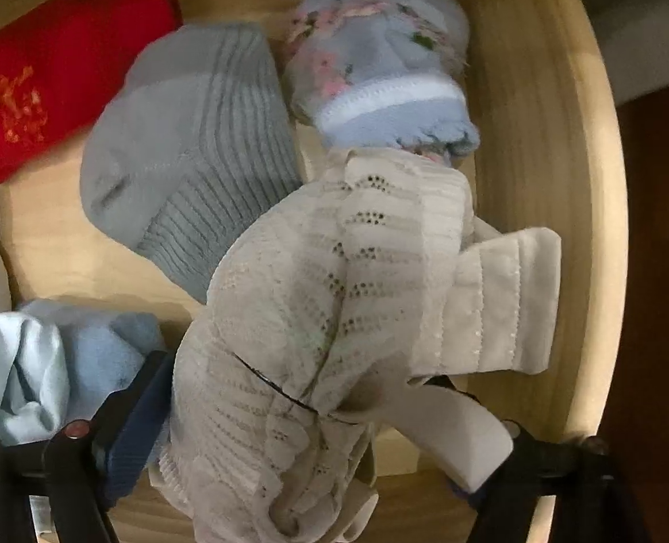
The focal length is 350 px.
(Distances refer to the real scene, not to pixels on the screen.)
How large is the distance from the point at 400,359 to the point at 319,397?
0.063 ft

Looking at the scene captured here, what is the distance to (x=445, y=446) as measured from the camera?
0.069 meters

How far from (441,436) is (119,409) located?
0.256 ft

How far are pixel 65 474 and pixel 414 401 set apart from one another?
80 mm

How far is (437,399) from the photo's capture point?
0.074m

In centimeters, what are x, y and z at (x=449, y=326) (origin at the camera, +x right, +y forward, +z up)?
(2.7, 7.8, -1.3)

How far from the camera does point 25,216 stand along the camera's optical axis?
0.105m

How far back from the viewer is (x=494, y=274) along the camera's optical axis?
3.09 inches

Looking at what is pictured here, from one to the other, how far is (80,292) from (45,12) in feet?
0.335

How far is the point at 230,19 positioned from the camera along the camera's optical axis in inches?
4.06

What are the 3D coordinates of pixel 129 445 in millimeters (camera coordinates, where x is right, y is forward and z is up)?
(-49, 69, -44)

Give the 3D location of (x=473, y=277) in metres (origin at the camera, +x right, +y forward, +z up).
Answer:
(0.033, 0.078, -0.002)

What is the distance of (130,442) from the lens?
0.230 ft

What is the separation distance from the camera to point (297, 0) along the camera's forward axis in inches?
4.05

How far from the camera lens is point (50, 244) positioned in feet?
0.351

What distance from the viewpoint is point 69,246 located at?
0.108 m
